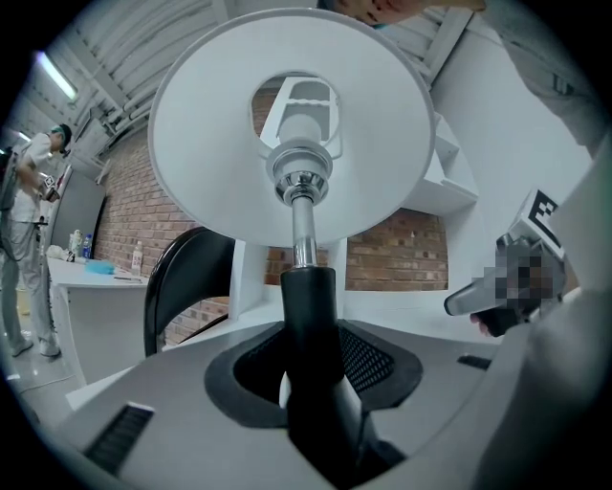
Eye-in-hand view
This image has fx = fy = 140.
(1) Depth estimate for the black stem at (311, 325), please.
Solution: Approximately 3.3 in
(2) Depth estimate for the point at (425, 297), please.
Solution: Approximately 22.1 in
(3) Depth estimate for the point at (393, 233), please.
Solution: Approximately 27.1 in
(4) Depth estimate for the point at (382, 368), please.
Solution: Approximately 2.1 in
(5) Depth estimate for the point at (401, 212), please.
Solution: Approximately 28.0 in
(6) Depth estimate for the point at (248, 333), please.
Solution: Approximately 3.1 in
